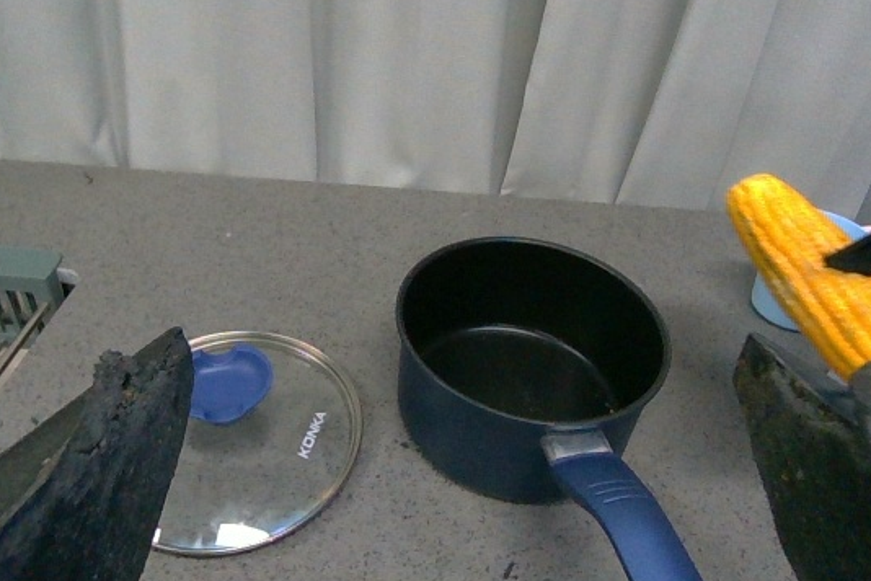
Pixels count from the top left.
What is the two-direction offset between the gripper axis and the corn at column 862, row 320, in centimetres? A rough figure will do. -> 18 cm to the right, 10 cm down.
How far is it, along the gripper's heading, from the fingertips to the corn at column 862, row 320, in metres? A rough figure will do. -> 0.13 m.
